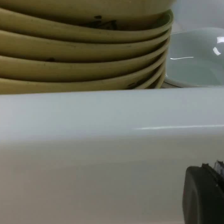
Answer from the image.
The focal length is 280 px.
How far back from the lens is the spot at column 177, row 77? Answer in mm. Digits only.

342

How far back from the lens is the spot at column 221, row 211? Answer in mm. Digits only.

85

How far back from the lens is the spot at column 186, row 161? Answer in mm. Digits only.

145

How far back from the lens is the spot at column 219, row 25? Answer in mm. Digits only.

431

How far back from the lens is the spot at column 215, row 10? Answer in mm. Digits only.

441

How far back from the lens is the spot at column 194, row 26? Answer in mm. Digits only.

504

